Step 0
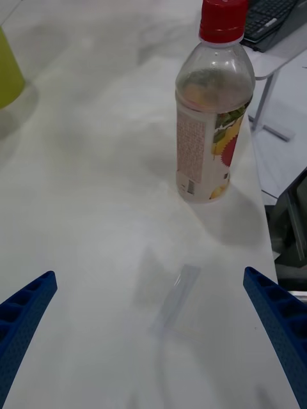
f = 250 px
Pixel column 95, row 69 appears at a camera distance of 51.2 cm.
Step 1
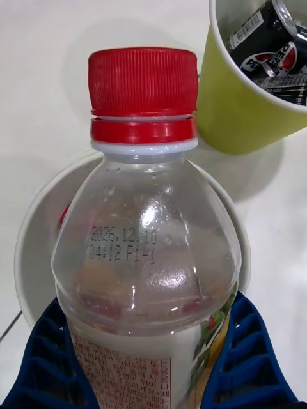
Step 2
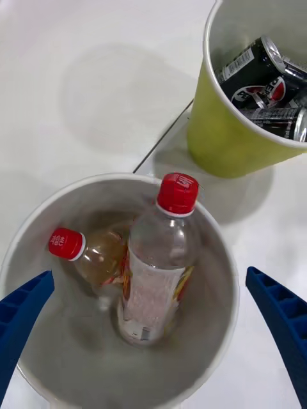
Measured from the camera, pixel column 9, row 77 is 45.4 cm away.
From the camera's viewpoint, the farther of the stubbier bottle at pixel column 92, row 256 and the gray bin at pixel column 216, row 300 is the stubbier bottle.
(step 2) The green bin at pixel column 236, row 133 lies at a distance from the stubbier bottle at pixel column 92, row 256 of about 20.9 cm.
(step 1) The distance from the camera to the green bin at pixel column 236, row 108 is 28.2 cm.
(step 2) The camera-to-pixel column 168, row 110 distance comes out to 48.0 cm.
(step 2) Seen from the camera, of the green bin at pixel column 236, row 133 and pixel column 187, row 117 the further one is pixel column 187, row 117.
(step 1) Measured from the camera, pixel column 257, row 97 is 23.7 cm away.
